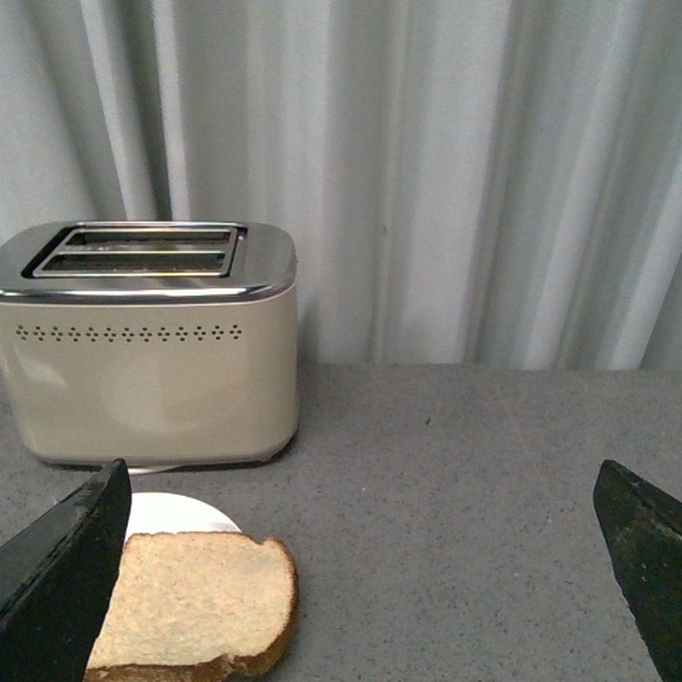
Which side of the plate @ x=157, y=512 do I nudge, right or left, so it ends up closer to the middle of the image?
Left
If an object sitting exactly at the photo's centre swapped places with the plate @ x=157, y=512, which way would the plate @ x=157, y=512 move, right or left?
Right
